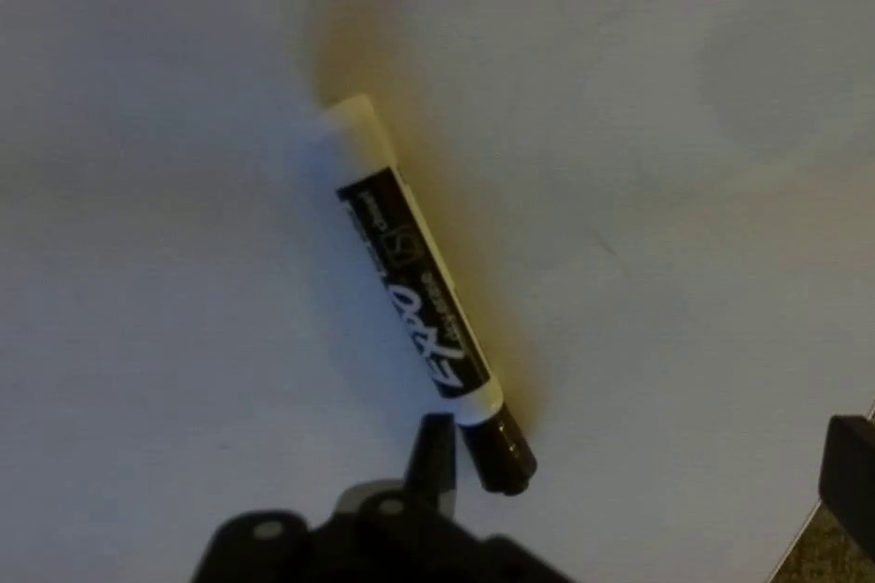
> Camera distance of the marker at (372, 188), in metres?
That's 0.172m.
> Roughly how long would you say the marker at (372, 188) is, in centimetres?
11.9cm, roughly.
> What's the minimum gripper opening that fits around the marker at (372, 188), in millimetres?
Something like 16mm.
